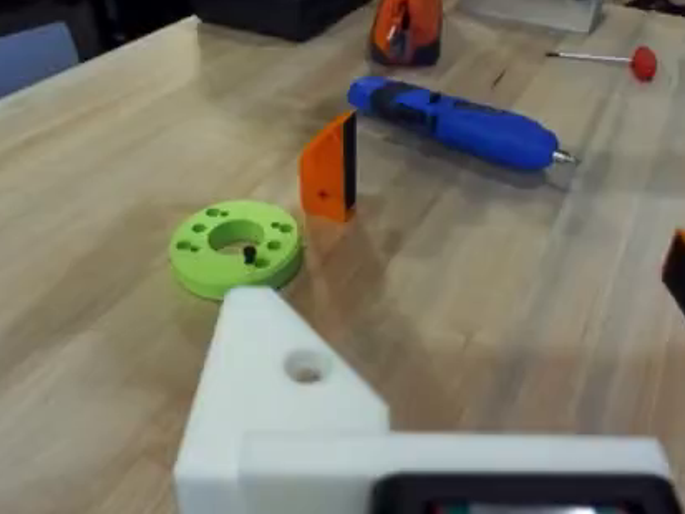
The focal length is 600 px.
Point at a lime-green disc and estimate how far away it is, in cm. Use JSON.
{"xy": [218, 264], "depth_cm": 39.2}
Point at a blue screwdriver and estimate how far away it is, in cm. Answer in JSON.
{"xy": [498, 135], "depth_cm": 50.8}
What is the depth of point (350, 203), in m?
0.475
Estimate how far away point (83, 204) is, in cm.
47.1
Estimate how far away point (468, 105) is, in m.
0.533
